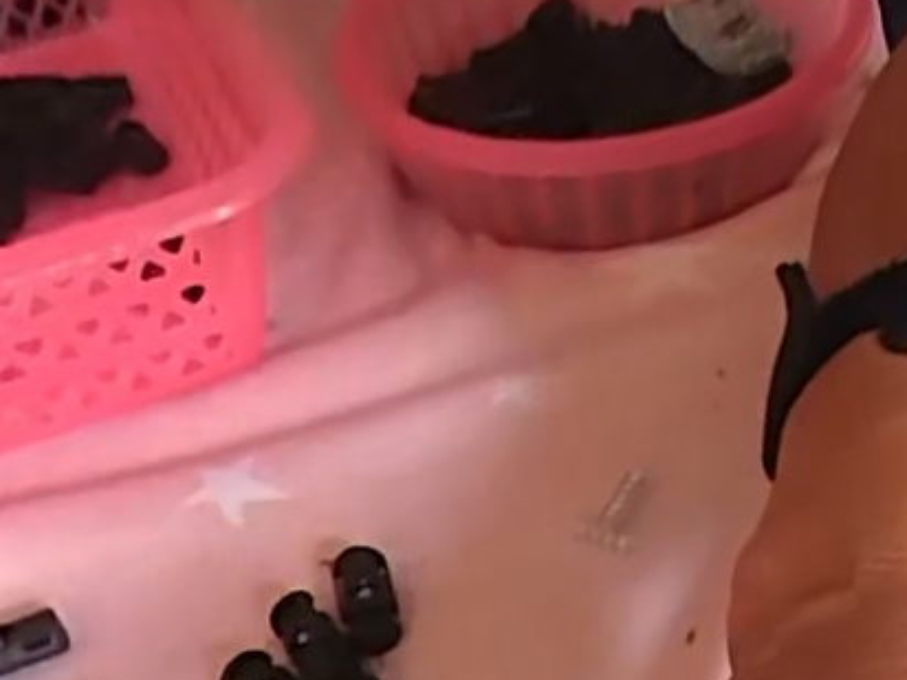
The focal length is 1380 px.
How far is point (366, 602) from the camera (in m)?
0.332
